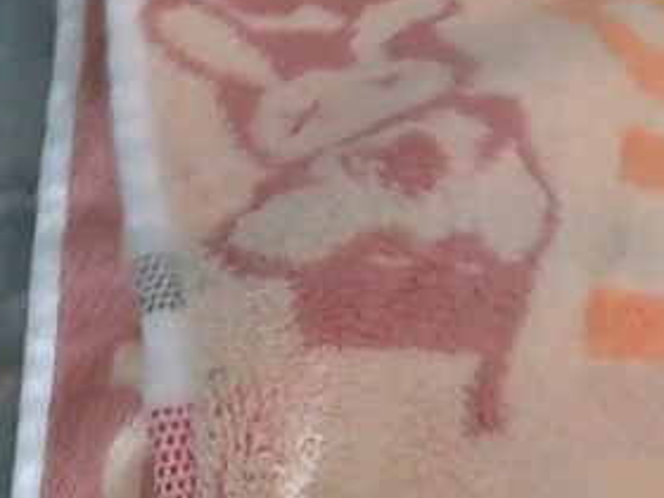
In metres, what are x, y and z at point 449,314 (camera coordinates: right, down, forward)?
(0.019, 0.011, 0.160)

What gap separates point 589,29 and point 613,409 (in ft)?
0.240

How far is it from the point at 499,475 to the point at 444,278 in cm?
3.3

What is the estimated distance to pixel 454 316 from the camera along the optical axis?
6.32 inches

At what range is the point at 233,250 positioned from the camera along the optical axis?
0.150 metres

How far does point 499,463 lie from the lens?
0.157 m

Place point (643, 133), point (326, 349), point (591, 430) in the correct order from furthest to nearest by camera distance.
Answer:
point (643, 133) > point (591, 430) > point (326, 349)

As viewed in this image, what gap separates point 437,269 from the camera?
0.162 m

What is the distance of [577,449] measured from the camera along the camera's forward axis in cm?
16.5

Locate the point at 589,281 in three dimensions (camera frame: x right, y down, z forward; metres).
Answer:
(0.046, 0.006, 0.176)

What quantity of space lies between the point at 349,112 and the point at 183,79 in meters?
0.031

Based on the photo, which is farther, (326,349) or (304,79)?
(304,79)

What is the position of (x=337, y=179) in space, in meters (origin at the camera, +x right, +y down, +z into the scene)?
(0.001, -0.012, 0.162)

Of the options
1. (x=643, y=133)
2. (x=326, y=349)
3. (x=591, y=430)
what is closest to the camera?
(x=326, y=349)

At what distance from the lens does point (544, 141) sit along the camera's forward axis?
17.8cm

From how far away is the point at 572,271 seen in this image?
0.174 m

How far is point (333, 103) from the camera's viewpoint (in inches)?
6.88

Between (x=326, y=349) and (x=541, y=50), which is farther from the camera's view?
(x=541, y=50)

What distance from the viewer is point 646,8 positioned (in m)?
0.194

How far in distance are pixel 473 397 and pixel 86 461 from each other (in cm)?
8.4
